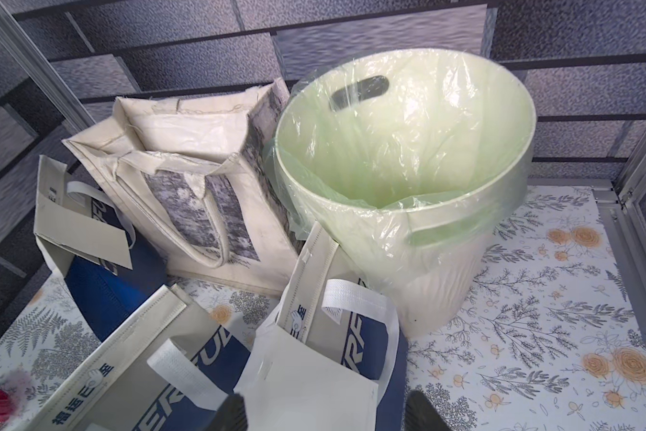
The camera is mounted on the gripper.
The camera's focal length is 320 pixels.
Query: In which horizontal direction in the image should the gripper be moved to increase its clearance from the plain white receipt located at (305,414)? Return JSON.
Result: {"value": "right"}
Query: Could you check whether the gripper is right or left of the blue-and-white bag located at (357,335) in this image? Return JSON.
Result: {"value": "left"}
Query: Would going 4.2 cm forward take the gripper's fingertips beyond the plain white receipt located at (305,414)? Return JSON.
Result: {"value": false}
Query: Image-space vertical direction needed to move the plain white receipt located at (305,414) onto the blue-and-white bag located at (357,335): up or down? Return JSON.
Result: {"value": "up"}
